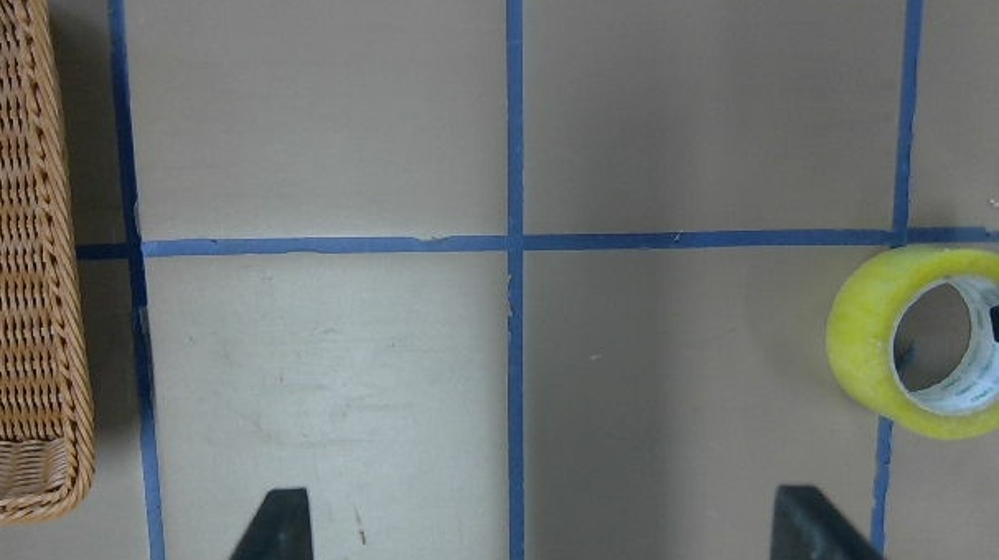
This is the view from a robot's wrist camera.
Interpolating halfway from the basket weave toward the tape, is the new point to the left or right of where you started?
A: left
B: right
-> B
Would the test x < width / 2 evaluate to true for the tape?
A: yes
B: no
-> B
